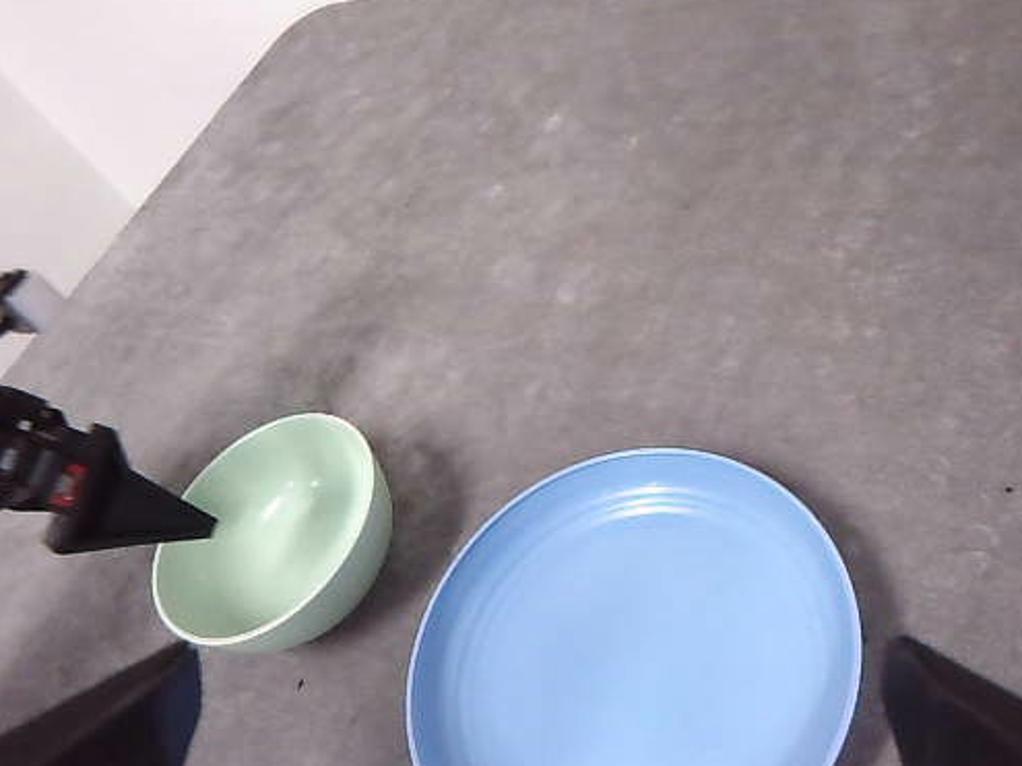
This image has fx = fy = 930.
I'd like to know the width of the bowl located at <298, 498>.
Maybe 13.4 cm.
Guess how far the bowl located at <298, 498> is from the lens.
55.5 cm or so.
depth of the plate located at <632, 690>
40.0 cm from the camera.
